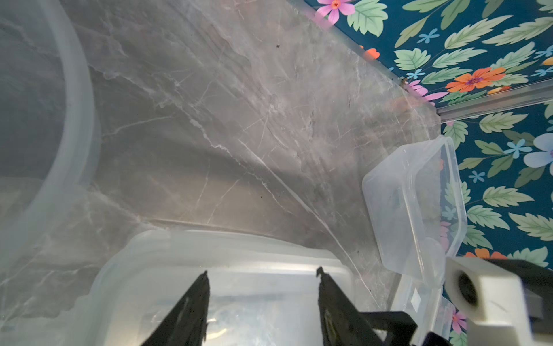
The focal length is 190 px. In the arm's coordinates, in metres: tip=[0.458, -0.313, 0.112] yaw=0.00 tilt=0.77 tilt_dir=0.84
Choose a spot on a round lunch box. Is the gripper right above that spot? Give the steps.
Round lunch box: pixel (81, 99)
Where the gripper would land: (213, 242)
Error right in the image: about -0.090 m
Error up in the image: about 0.100 m
Image right, in the arm's axes = (cos(yaw), sin(yaw)) = (cos(0.00), sin(0.00)) = (1.000, 0.000)
Image up, in the arm's axes = (-sin(yaw), cos(yaw)) = (0.000, 1.000)
Move = error right * image right + error up * image up = -0.090 * (1.000, 0.000) + 0.100 * (0.000, 1.000) = (-0.090, 0.100) m
New position = tip + move = (0.458, -0.313) + (-0.090, 0.100) = (0.368, -0.213) m
Length of the move = sqrt((-0.090)^2 + 0.100^2) = 0.135 m
Lined up (within 0.02 m)? 0.135 >= 0.02, so no
